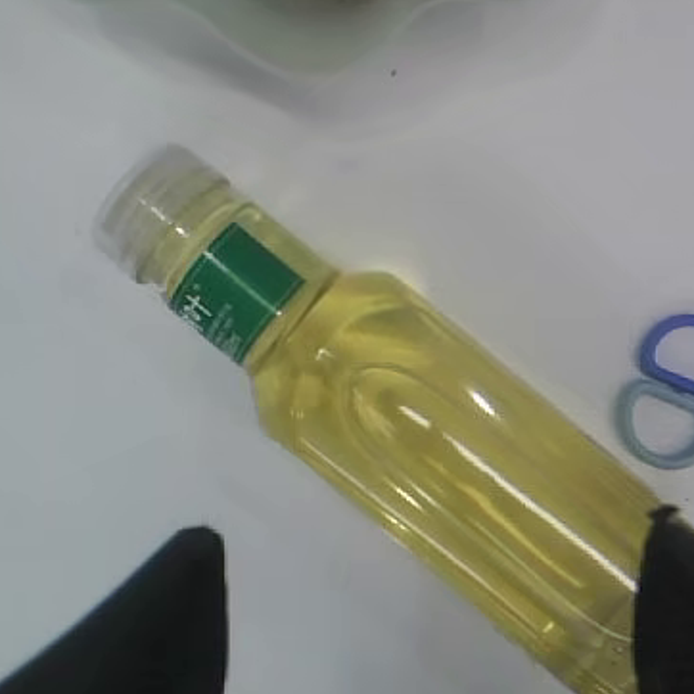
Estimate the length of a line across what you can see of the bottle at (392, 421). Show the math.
Physical span ≈ 5.7 cm
Edges: (336, 488), (465, 336)
Apparent span = √((465 - 336)² + (488 - 336)²) = 199 px
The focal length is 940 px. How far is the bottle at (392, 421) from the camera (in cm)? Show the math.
Depth = focal length × physical span / apparent span = 940 × 5.7 / 199 = 26.9 cm
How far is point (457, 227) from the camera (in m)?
0.318
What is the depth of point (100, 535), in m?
0.314
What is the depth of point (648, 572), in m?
0.111
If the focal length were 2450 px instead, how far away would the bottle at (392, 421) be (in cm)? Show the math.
Depth = focal length × physical span / apparent span = 2450 × 5.7 / 199 = 70.2 cm
